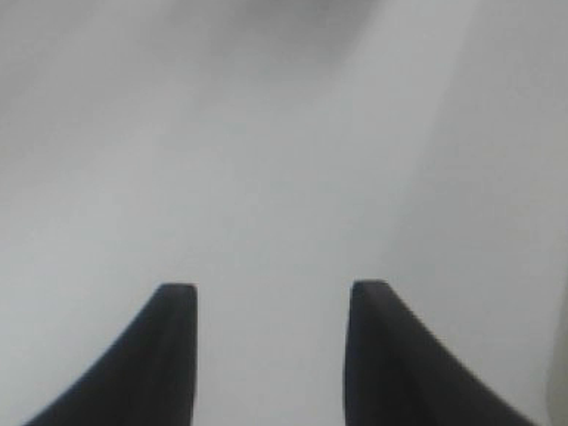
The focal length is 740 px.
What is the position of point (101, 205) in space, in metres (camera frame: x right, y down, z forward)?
(-0.112, -0.005, 0.451)

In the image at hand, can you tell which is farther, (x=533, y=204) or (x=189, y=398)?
(x=533, y=204)

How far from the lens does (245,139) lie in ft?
1.54

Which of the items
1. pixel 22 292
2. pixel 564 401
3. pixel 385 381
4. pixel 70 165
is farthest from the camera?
pixel 70 165

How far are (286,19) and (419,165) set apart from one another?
0.16 metres

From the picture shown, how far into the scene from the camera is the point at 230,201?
0.45m

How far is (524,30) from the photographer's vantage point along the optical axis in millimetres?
504

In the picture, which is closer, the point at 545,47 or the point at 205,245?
the point at 205,245

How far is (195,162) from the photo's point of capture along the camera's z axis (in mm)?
463

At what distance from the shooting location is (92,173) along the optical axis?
46.6 centimetres

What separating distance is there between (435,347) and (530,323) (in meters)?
0.32

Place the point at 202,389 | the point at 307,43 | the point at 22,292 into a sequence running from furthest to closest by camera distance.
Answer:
the point at 307,43
the point at 22,292
the point at 202,389

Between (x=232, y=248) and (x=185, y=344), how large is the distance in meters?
0.32

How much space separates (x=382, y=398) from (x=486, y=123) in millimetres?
392

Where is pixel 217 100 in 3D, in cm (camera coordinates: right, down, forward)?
(-4.5, -7.5, 49.1)

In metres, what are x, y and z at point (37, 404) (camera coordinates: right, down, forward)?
(-0.126, 0.097, 0.387)

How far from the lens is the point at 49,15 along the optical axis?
552 millimetres

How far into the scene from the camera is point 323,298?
1.332 feet

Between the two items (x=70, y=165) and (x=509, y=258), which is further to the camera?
(x=70, y=165)

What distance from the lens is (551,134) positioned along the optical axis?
1.492 ft

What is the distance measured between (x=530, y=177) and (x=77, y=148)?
0.930 ft

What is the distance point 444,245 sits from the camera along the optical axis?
418 mm
